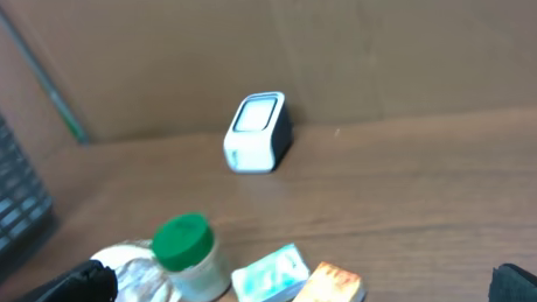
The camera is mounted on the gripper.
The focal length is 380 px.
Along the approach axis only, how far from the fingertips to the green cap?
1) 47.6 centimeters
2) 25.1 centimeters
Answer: 2) 25.1 centimeters
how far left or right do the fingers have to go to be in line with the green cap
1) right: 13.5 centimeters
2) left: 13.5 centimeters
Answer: 2) left: 13.5 centimeters
